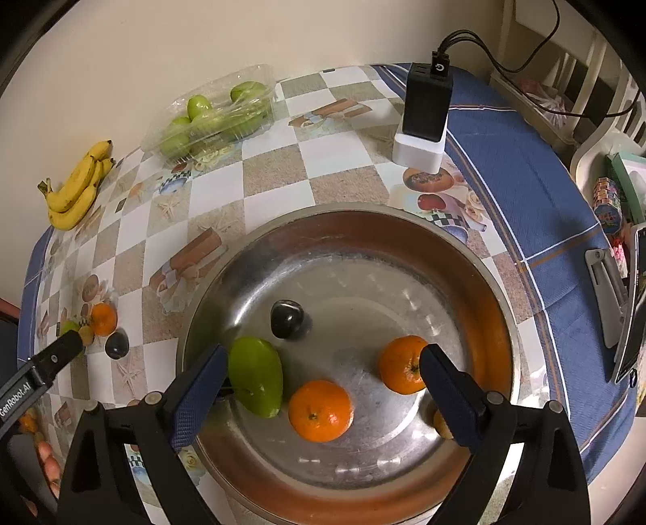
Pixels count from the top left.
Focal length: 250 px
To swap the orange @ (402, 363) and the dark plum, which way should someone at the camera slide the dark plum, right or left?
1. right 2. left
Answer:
1. right
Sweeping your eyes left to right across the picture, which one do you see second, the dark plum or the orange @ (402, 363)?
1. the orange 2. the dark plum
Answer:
1. the orange
